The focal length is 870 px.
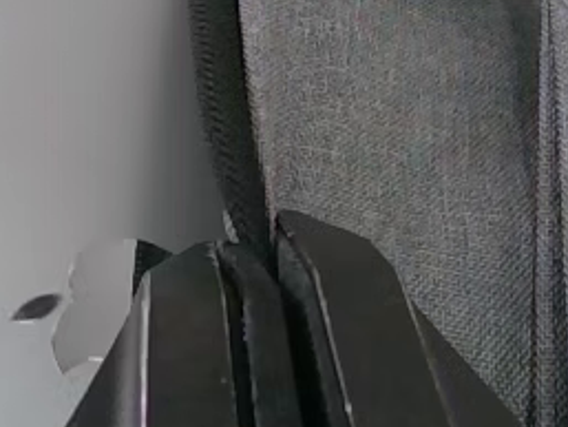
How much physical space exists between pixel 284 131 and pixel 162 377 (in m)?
0.06

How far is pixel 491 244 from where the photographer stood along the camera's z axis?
0.11 m

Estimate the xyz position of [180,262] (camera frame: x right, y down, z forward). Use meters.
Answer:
(-0.010, 0.005, 0.080)

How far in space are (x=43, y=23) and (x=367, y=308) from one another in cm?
10.8

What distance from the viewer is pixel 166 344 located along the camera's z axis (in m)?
0.07

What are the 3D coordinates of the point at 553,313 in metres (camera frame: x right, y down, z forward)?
(0.030, 0.011, 0.104)

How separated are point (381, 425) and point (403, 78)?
0.07 metres

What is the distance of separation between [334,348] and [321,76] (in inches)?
2.43

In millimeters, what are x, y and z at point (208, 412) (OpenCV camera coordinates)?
(-6, 14, 63)

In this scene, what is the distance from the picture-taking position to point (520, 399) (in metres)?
0.10

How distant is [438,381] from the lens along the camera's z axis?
0.07 m

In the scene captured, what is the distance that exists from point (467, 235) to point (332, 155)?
0.02 metres

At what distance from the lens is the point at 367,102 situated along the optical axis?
4.80 inches

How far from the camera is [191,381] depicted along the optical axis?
0.07 m

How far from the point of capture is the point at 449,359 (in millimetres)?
70

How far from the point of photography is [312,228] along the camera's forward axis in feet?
0.28

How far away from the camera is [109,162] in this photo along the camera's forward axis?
0.437 ft
